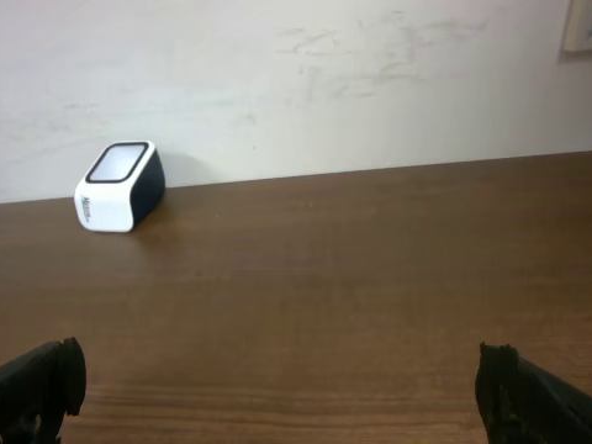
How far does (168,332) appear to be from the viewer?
354 mm

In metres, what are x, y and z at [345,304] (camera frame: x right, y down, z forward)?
(0.045, 0.074, 0.367)

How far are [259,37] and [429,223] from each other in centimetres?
32.7

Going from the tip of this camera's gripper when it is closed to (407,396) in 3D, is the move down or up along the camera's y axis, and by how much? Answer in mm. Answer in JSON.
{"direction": "down", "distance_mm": 86}

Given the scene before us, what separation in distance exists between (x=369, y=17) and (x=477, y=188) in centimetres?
26.2

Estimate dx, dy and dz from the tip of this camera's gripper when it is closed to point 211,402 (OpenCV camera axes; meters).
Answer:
(-0.055, 0.097, 0.193)

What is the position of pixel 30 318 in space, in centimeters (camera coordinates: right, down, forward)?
(-27.1, 9.9, 38.7)

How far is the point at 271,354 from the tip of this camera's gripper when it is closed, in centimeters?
24.0

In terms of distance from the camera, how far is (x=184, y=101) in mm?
576

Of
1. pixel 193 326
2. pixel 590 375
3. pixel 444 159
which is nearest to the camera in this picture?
pixel 590 375

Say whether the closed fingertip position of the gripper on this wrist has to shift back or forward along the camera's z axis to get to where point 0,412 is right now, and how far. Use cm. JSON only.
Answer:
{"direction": "back", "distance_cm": 2.7}

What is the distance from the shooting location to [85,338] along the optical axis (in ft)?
1.171

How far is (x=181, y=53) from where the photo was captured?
1.780ft

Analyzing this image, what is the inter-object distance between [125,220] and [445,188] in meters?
0.429

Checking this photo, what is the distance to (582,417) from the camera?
0.219 ft

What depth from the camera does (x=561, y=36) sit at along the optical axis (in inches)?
20.83

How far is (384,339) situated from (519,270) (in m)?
0.159

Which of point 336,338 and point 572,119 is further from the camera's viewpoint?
point 572,119

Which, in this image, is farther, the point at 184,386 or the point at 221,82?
the point at 221,82

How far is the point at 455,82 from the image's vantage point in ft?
1.834

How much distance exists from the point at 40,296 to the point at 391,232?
0.398m

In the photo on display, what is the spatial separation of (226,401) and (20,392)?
23.6cm

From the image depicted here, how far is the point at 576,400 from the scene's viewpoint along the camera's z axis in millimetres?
71

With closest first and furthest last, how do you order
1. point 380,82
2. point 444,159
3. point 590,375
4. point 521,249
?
point 590,375
point 521,249
point 380,82
point 444,159

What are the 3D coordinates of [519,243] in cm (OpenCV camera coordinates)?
(22.9, 2.2, 42.5)

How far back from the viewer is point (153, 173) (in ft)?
1.867

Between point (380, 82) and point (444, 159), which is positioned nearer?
point (380, 82)
